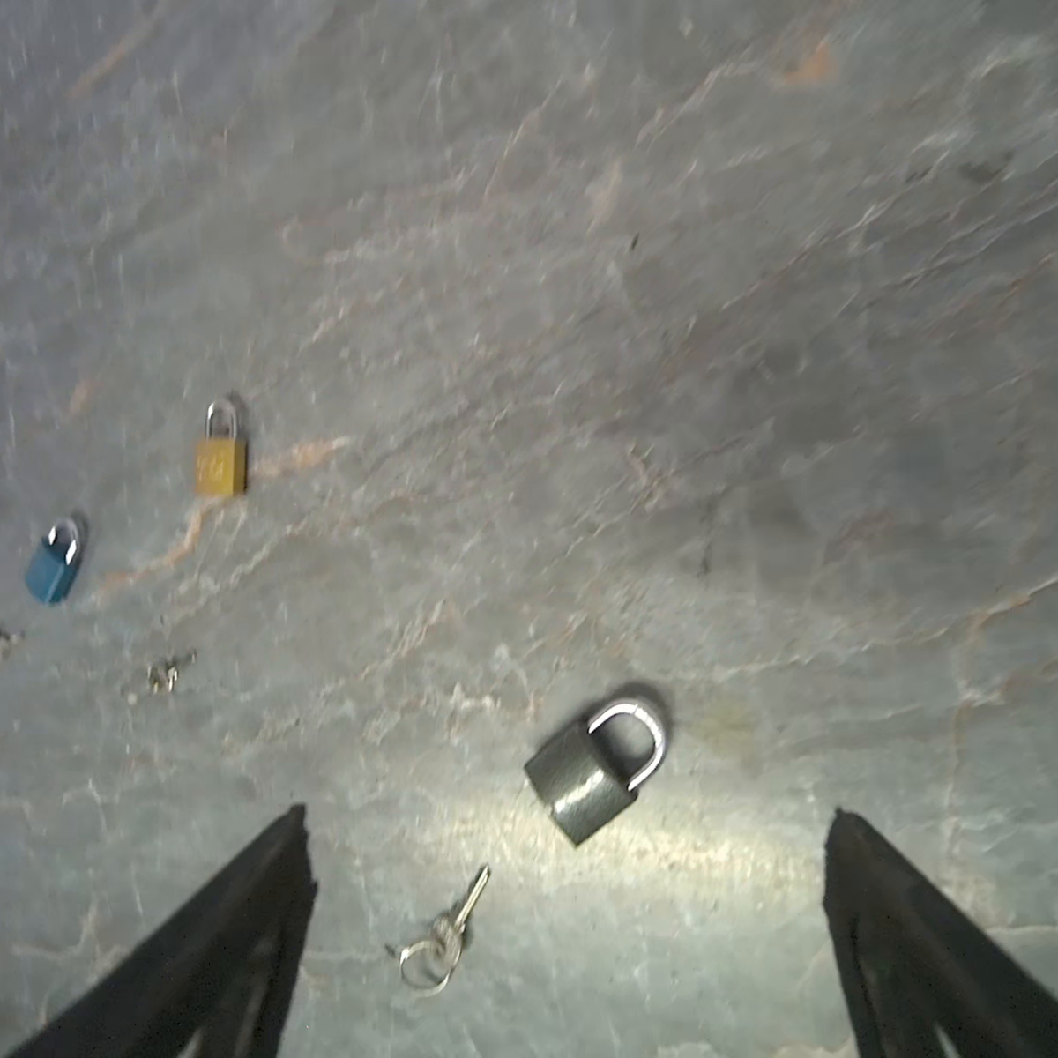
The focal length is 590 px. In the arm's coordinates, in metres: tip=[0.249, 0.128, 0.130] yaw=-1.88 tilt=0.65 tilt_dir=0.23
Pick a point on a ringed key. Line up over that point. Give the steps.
Ringed key: at (443, 926)
Where the gripper would land: (685, 689)
Error right in the picture: about -0.097 m
Error up in the picture: about -0.092 m
Picture right, in the arm's axes = (cos(yaw), sin(yaw)) = (cos(-1.88), sin(-1.88)) = (-0.304, -0.953)
Picture up, in the arm's axes = (-sin(yaw), cos(yaw)) = (0.953, -0.304)
Move = error right * picture right + error up * picture up = -0.097 * (-0.304, -0.953) + (-0.092) * (0.953, -0.304) = (-0.058, 0.120) m
Goal = tip + move = (0.249, 0.128) + (-0.058, 0.120) = (0.191, 0.248) m
Length of the move = sqrt((-0.058)^2 + 0.120^2) = 0.133 m
Lined up before moving (within 0.02 m)? 0.133 >= 0.02, so no
